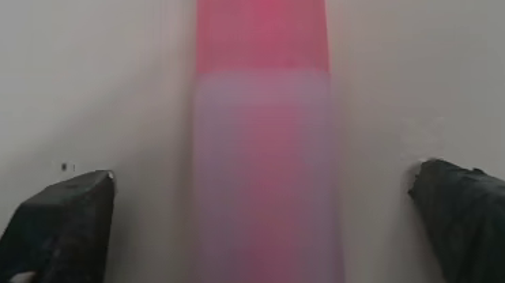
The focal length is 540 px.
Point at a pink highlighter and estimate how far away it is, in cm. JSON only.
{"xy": [267, 208], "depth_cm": 8.9}
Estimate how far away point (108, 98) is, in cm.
11.5
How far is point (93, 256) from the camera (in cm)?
9.0
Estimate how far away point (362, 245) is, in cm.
10.0
